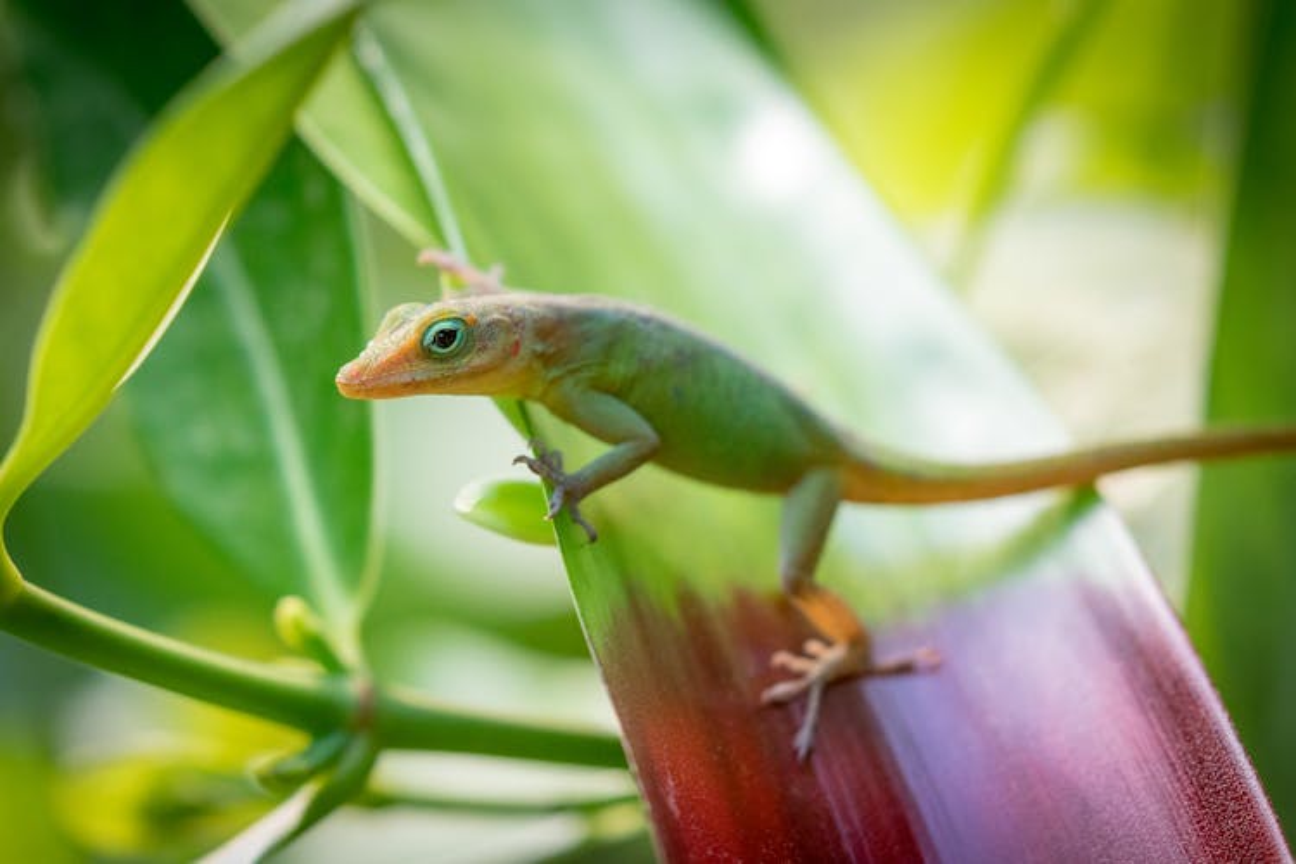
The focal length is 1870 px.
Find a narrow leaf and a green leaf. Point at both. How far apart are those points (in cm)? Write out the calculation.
Narrow leaf: at (507, 508), depth ≈ 16.0 cm
Green leaf: at (272, 396), depth ≈ 20.5 cm
Offset across the image ≈ 3.1 cm
Depth offset = 20.5 - 16.0 = 4.5 cm
Distance = √(offset across the image² + depth offset²) = √(3.1² + 4.5²) = 5.5 cm
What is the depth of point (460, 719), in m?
0.18
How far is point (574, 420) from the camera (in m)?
0.19
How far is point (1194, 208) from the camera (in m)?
0.27
